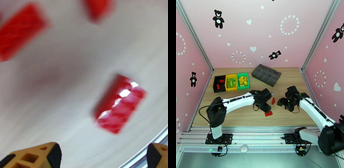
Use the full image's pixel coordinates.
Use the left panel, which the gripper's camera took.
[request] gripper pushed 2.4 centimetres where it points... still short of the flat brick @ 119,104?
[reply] yes
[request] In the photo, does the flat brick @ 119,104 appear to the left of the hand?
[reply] no
